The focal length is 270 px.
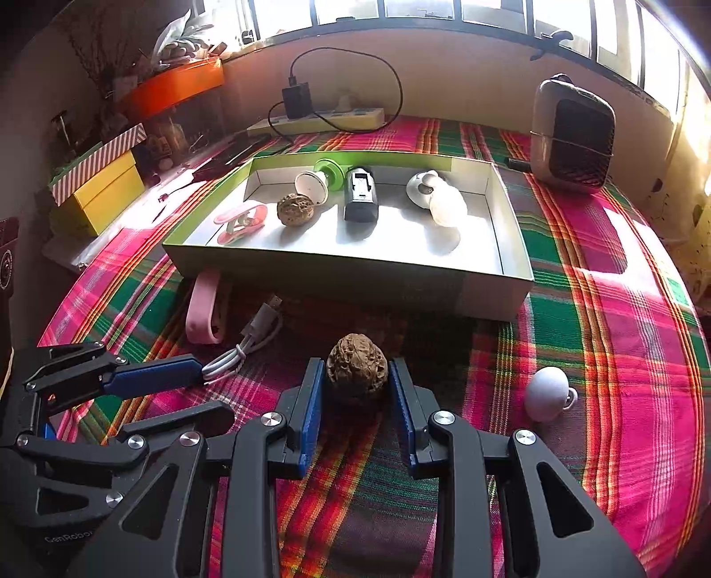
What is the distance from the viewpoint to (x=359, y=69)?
0.40 metres

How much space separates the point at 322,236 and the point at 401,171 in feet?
0.33

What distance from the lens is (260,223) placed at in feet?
0.72

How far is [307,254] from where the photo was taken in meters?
0.14

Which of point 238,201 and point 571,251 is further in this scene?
point 238,201

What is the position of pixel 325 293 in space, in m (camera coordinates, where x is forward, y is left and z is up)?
(0.160, 0.016, 0.003)

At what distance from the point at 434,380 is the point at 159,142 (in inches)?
26.06

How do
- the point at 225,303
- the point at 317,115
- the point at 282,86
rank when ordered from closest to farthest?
the point at 225,303, the point at 317,115, the point at 282,86

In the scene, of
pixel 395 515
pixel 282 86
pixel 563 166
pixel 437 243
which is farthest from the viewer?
pixel 282 86

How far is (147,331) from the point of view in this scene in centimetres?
16.3

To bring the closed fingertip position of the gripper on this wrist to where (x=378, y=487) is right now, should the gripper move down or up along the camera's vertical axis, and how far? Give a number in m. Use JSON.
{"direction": "down", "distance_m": 0.044}

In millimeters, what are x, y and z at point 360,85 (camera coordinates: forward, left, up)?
(422, -14, 423)

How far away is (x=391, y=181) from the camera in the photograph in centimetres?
24.1

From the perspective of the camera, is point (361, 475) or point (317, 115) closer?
point (361, 475)

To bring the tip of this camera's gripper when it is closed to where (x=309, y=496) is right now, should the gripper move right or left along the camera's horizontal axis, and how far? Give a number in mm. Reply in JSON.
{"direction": "left", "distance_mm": 20}

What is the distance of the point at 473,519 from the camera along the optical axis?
0.04 m

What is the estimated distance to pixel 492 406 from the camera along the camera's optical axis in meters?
0.11

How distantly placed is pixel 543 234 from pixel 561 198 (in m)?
0.10

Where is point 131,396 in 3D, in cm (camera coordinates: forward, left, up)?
(10.1, 11.7, -5.2)

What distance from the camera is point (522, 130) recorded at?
385mm

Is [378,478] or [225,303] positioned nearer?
[378,478]

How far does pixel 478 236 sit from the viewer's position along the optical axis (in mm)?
188

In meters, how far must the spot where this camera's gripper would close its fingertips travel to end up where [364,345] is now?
0.02

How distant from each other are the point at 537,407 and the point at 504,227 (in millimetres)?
124

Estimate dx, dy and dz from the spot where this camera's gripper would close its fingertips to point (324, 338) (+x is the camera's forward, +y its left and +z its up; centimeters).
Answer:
(1.8, 1.7, 1.5)

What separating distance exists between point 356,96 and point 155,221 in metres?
0.44

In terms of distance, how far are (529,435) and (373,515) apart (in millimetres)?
71
